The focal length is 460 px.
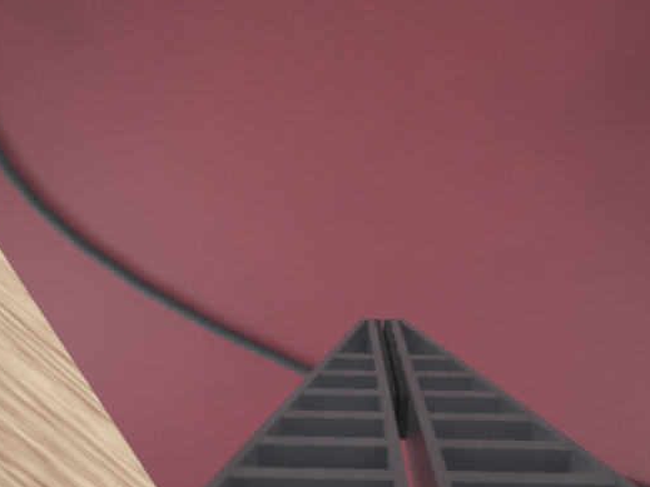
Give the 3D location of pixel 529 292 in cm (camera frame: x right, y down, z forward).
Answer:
(7.4, 1.8, 16.7)

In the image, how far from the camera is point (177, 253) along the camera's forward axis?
16.7 centimetres

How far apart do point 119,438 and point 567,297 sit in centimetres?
18.7

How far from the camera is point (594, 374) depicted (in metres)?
0.176

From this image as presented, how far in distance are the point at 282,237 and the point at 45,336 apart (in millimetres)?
103

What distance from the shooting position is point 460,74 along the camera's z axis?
0.145 meters

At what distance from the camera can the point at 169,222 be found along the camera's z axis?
0.163 m

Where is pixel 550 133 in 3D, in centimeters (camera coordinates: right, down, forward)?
(7.4, -3.6, 14.9)

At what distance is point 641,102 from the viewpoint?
14.6cm

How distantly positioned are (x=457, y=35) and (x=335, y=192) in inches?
2.48

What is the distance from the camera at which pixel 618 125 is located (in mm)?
148

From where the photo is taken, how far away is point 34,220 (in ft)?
0.540

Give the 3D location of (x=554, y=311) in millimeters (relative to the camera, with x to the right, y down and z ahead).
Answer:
(84, 25, 169)

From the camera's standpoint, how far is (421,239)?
0.162 metres

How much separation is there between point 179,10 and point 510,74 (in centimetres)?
10.7

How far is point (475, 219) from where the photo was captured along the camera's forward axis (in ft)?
0.522
